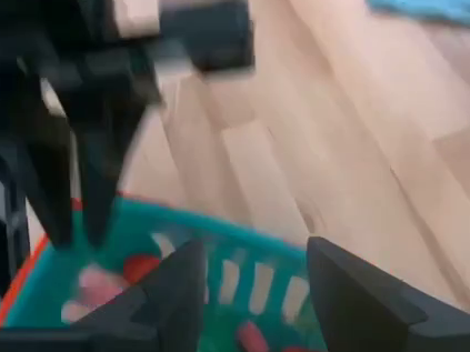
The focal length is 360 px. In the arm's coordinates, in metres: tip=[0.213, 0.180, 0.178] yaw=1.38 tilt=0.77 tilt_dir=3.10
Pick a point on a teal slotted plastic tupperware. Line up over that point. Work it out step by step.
Teal slotted plastic tupperware: pixel (256, 263)
Where the gripper would land: (273, 300)
Error right in the image ≈ -0.009 m
Error up in the image ≈ 0.019 m
Image right, in the arm's axes = (cos(yaw), sin(yaw)) = (cos(1.38), sin(1.38)) = (0.190, 0.982)
Image up, in the arm's axes = (-sin(yaw), cos(yaw)) = (-0.982, 0.190)
Move = error right × image right + error up × image up = -0.009 × (0.190, 0.982) + 0.019 × (-0.982, 0.190) = (-0.020, -0.005) m
Target = tip + move = (0.213, 0.180) + (-0.020, -0.005) = (0.193, 0.175) m
Distance to move = √((-0.020)² + (-0.005)²) = 0.021 m
Lined up before moving (within 0.02 m)? 0.021 ≥ 0.02, so no
